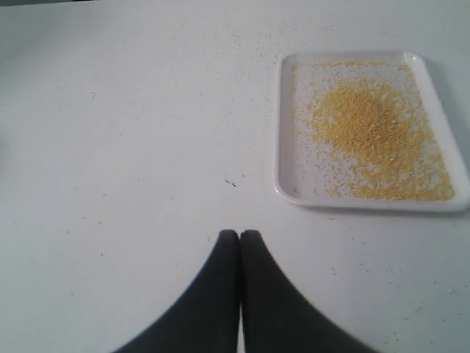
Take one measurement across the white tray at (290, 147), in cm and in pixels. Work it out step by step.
Physical span ≈ 19.4 cm
Opposite edges: (278, 127), (452, 133)
Apparent span = sqrt((452 - 278)^2 + (133 - 127)^2) = 174 px
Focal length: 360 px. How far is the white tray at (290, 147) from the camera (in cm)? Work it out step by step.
Distance = focal length * physical span / apparent span = 360 * 19.4 / 174 = 40.1 cm
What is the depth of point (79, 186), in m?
0.412
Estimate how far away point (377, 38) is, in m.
0.552
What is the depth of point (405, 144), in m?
0.407
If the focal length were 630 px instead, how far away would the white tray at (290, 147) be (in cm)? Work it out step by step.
Distance = focal length * physical span / apparent span = 630 * 19.4 / 174 = 70.2 cm
